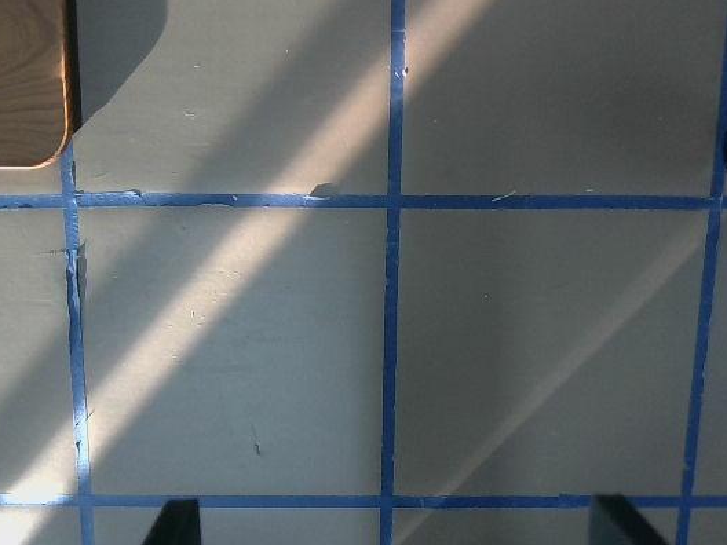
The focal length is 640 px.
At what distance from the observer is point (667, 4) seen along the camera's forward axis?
0.463 meters

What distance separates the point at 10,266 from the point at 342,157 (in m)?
0.263

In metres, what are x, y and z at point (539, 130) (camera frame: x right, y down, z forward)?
(0.128, -0.104, 0.472)

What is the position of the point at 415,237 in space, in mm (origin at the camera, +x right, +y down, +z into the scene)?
(39, -26, 479)

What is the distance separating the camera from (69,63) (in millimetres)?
448

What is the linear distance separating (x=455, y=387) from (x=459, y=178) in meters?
0.161

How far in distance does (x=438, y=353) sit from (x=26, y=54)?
37.1cm

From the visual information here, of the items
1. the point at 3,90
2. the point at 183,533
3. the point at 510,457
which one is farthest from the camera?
the point at 510,457

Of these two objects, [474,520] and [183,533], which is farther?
[474,520]

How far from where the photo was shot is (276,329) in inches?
19.10

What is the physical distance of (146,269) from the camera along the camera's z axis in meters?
0.475

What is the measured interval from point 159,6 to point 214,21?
4.0cm

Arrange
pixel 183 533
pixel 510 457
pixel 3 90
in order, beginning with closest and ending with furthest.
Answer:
pixel 183 533 < pixel 3 90 < pixel 510 457

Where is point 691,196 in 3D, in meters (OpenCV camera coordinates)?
(0.244, -0.057, 0.482)

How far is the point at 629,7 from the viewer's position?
0.462m

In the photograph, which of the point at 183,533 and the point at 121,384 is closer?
the point at 183,533

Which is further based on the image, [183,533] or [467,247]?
[467,247]

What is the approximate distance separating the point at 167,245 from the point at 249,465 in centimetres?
18.4

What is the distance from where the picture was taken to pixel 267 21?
454mm

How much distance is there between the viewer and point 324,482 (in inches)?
19.82

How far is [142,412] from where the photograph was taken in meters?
0.490

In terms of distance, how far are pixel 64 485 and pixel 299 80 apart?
0.365 meters

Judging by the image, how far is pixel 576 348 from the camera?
49.6cm
